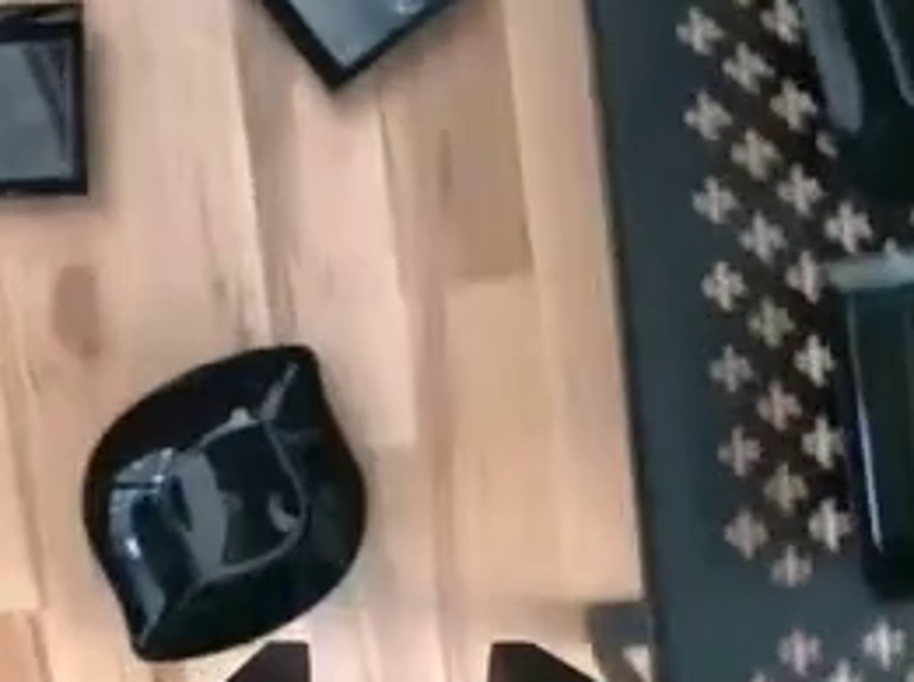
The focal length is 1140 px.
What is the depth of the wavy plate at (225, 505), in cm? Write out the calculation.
Physical size ≈ 8.9 cm
Edges: (94, 558), (353, 451)
Size in pixels = √((353 − 94)² + (558 − 451)²) = 280 px
Distance from the camera = focal length × physical size ÷ size in pixels = 1140 × 8.9 ÷ 280 = 36.2 cm
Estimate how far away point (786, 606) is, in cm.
22.1
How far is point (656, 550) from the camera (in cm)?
22.4
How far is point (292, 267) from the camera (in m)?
0.38
